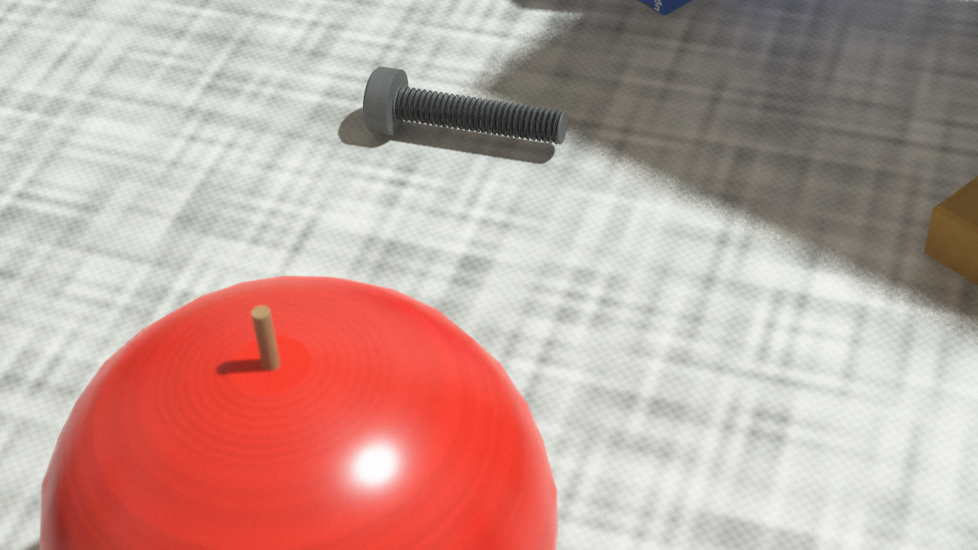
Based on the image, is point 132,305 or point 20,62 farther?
point 20,62

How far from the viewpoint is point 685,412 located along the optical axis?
12.09 inches

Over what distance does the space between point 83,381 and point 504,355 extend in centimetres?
8.4

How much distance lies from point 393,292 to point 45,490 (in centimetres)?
5.9

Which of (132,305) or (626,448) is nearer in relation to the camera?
(626,448)

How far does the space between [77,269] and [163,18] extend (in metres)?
0.094

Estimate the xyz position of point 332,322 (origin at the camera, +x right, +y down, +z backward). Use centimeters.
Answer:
(-2.2, 0.7, -22.8)

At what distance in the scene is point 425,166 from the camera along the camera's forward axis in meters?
0.364

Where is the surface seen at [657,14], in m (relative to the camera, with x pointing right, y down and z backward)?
(0.042, -0.066, -0.404)

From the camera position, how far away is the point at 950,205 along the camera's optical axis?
1.069 feet

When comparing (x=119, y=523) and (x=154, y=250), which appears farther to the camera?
(x=154, y=250)

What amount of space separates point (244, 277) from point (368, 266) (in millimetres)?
26

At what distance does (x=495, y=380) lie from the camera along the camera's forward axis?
9.26 inches

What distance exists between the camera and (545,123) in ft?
1.176

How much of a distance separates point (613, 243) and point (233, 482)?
5.88 inches

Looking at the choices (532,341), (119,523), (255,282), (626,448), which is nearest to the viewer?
(119,523)

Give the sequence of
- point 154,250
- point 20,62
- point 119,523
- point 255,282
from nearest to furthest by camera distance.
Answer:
1. point 119,523
2. point 255,282
3. point 154,250
4. point 20,62

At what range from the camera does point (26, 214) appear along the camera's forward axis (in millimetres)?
358

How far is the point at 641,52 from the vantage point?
15.46 inches

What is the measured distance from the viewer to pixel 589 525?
0.947 ft

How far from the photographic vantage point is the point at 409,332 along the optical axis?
9.10 inches

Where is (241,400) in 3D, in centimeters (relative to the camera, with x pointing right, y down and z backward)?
(-3.3, 1.7, -21.7)
